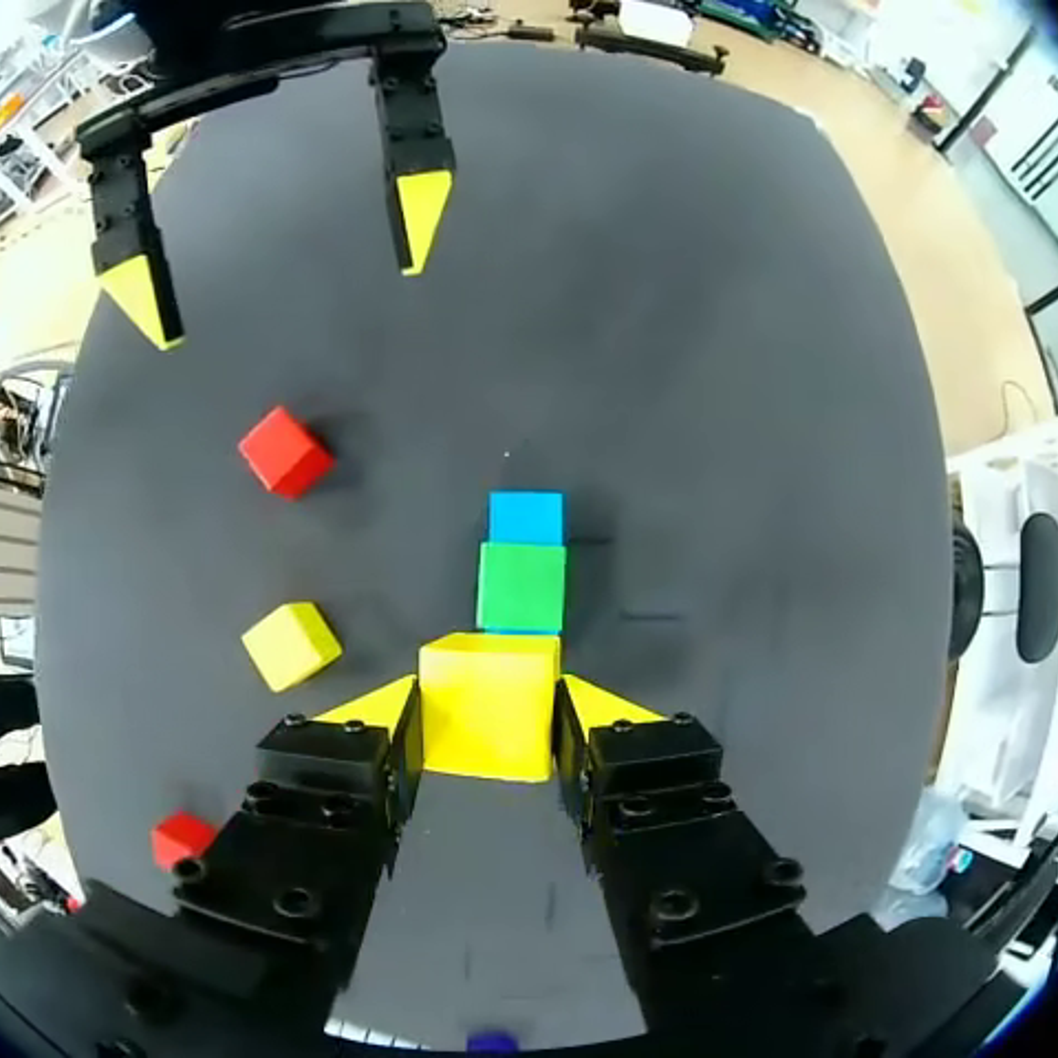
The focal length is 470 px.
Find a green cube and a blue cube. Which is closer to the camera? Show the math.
Green cube: at (519, 574), depth ≈ 16.1 cm
Blue cube: at (523, 516), depth ≈ 19.3 cm
Depths: 16.1 < 19.3
Closer to the camera: green cube
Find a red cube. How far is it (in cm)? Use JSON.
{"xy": [283, 452], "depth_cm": 19.7}
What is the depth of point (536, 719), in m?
0.086
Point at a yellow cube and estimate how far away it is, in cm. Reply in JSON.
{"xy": [294, 644], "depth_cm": 18.3}
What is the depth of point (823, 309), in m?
0.249
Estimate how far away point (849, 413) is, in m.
0.238
